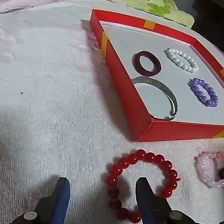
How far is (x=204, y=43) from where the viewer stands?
1.815 ft

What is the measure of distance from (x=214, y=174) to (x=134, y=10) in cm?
54.1

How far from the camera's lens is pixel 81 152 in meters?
0.140

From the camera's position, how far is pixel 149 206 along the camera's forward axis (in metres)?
0.081

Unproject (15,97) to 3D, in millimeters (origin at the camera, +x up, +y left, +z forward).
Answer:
(17, 93, 156)

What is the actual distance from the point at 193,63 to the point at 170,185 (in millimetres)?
253

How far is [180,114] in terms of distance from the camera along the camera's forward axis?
199 millimetres

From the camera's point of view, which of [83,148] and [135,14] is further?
[135,14]

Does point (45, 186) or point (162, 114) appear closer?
point (45, 186)

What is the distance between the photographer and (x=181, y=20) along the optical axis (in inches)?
24.43

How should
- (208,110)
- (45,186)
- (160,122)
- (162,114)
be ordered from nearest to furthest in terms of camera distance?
(45,186), (160,122), (162,114), (208,110)

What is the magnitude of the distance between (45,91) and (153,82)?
0.127m

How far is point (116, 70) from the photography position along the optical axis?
7.52 inches

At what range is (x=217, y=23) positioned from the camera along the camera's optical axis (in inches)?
37.53

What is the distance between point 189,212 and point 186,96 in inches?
6.05

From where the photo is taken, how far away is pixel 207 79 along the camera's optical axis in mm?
301

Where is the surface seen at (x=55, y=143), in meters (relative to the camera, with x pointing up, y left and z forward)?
(-0.025, 0.046, 0.138)
